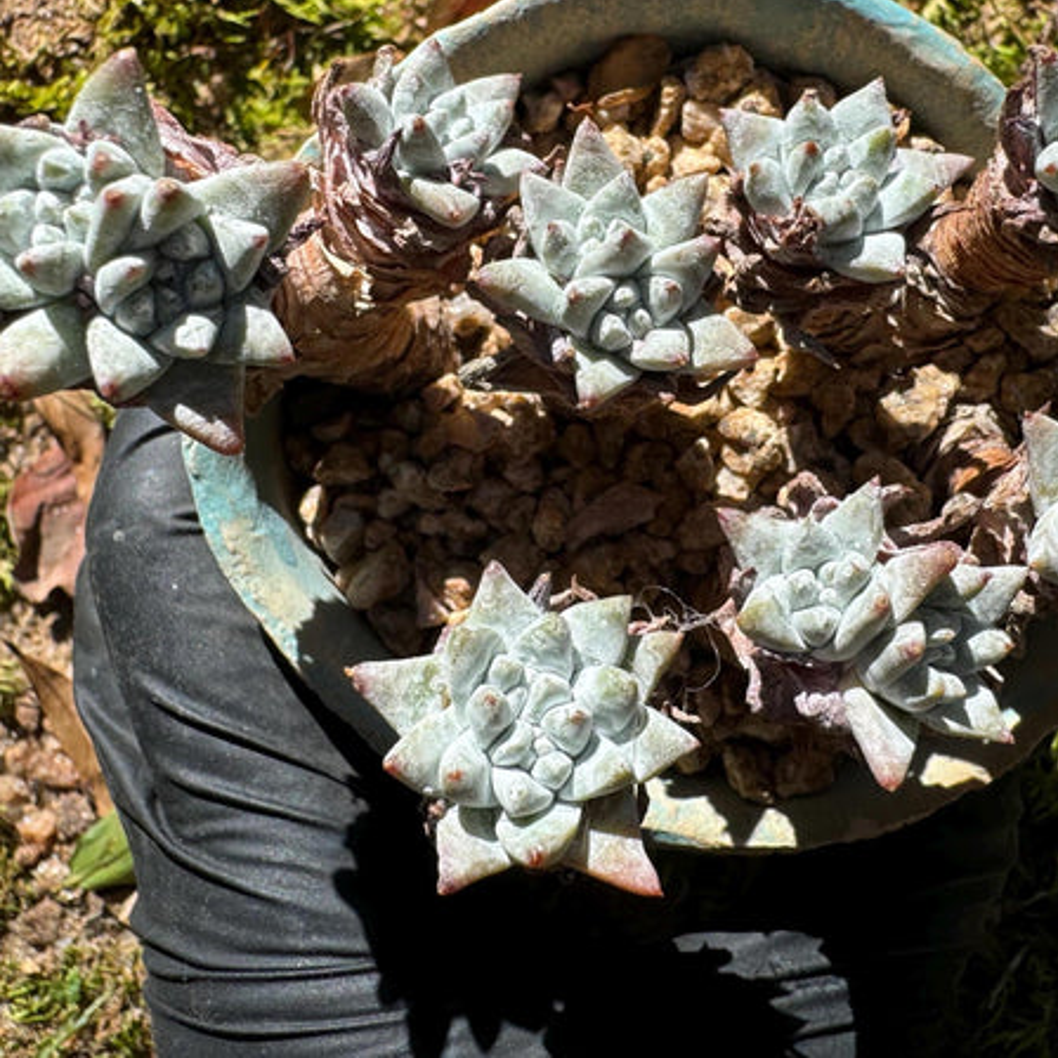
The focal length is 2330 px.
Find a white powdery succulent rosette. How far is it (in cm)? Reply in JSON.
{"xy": [532, 735], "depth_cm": 29.2}
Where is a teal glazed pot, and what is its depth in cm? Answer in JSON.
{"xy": [780, 43], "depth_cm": 36.2}
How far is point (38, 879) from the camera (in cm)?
45.9
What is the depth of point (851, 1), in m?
0.35
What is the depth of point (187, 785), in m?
0.38
